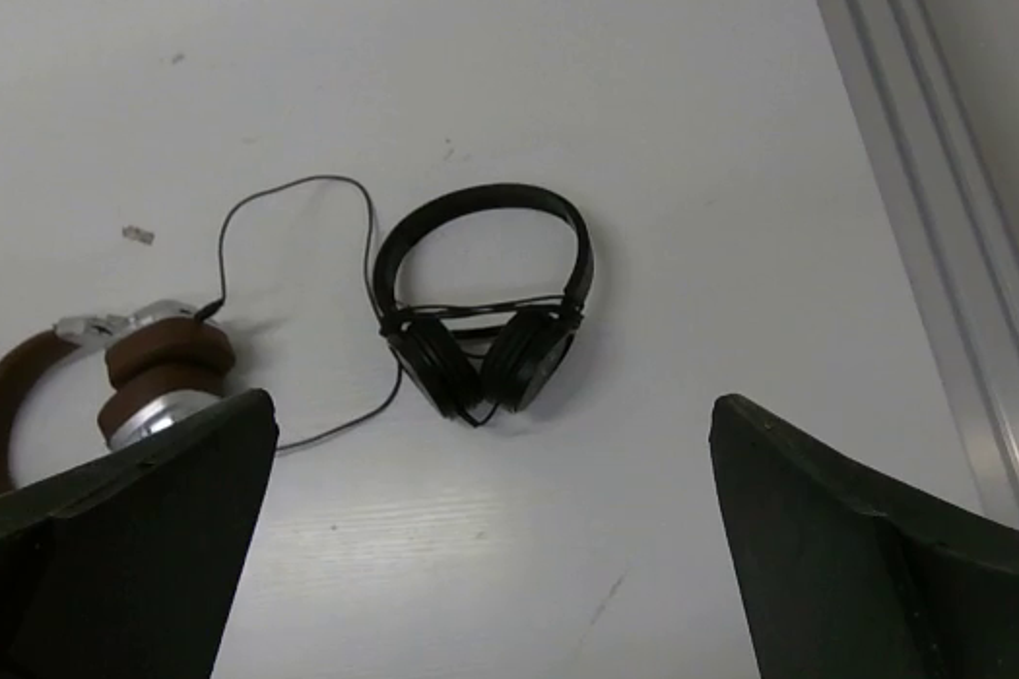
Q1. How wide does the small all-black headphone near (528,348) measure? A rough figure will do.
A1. About 140 mm across.

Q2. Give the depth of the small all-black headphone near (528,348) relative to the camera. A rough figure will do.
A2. About 458 mm from the camera.

